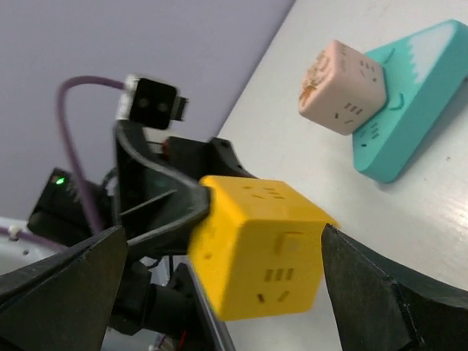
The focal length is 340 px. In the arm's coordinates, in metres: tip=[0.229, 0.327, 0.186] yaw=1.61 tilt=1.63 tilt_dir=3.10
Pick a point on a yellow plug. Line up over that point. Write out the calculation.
Yellow plug: pixel (255, 251)
Going straight down, the gripper lands at: (442, 336)
Gap right in the picture ≈ -0.007 m
Gap up in the picture ≈ 0.005 m
Picture right, in the arm's axes = (cos(yaw), sin(yaw)) = (cos(1.61), sin(1.61)) = (-0.039, 0.999)
Picture up, in the arm's axes = (-sin(yaw), cos(yaw)) = (-0.999, -0.039)
Move = gap right * picture right + gap up * picture up = -0.007 * (-0.039, 0.999) + 0.005 * (-0.999, -0.039) = (-0.005, -0.007) m
New position = tip + move = (0.229, 0.327) + (-0.005, -0.007) = (0.224, 0.320) m
Distance to move = sqrt((-0.005)^2 + (-0.007)^2) = 0.009 m
Lined up to begin with (within 0.02 m)? 0.009 < 0.02, so yes
